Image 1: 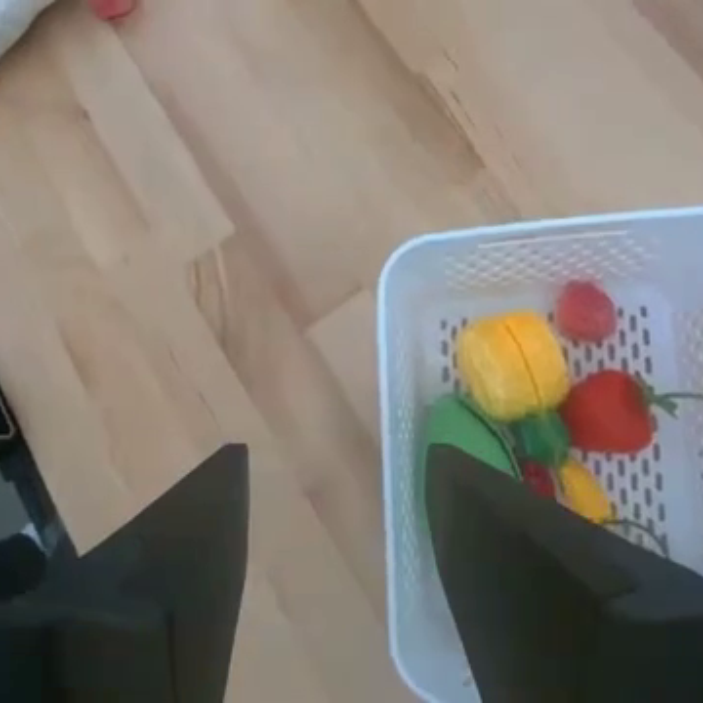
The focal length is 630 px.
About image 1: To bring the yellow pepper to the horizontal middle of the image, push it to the left.
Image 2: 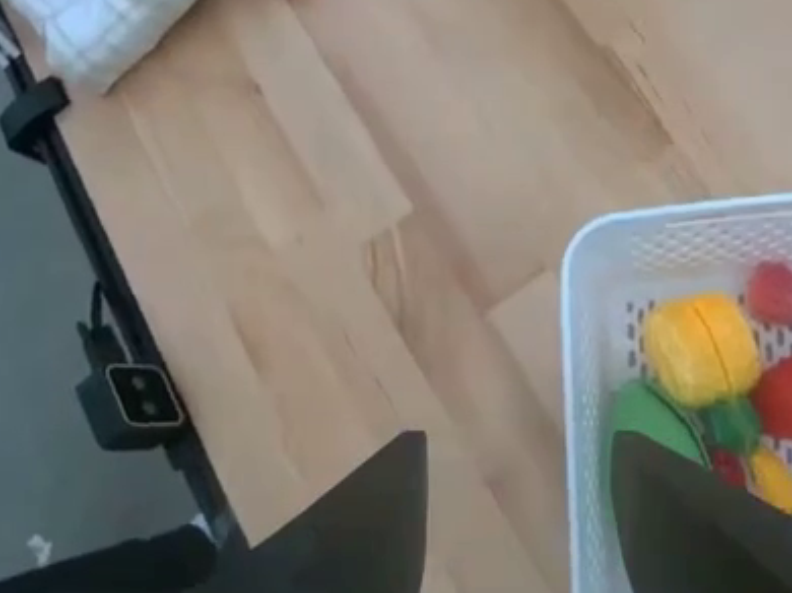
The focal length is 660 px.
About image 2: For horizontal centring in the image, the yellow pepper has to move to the left.
